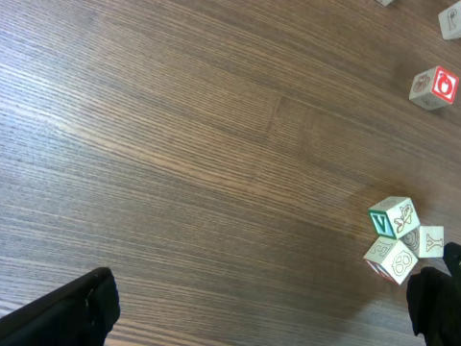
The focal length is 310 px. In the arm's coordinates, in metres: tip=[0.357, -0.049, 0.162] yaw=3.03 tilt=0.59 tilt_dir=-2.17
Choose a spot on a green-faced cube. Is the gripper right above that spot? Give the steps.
Green-faced cube: at (394, 216)
Where the gripper would land: (203, 225)
Gap right in the picture ≈ 0.167 m
Gap up in the picture ≈ 0.007 m
Picture right, in the arm's axes = (cos(yaw), sin(yaw)) = (cos(3.03), sin(3.03)) = (-0.994, 0.111)
Picture up, in the arm's axes = (-sin(yaw), cos(yaw)) = (-0.111, -0.994)
Move = gap right × picture right + gap up × picture up = 0.167 × (-0.994, 0.111) + 0.007 × (-0.111, -0.994) = (-0.167, 0.012) m
Goal = tip + move = (0.357, -0.049) + (-0.167, 0.012) = (0.190, -0.037) m
Length of the move = √((-0.167)² + 0.012²) = 0.167 m
Lined up (within 0.02 m)? 0.167 ≥ 0.02, so no
